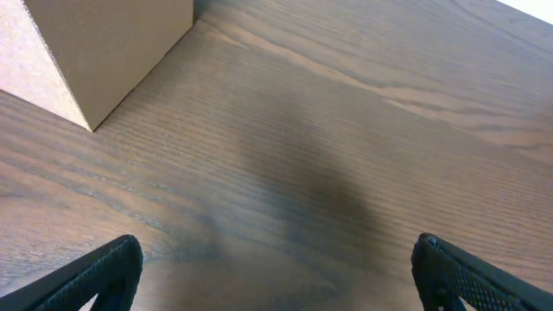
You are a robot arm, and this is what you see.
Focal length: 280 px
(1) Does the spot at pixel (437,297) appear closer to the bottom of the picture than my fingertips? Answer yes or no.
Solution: Yes.
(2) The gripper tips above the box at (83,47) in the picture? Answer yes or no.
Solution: No.
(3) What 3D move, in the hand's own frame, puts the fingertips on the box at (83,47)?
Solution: 0.099 m to the left, 0.062 m up, 0.080 m forward.
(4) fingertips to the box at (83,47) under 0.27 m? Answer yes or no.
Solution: Yes.
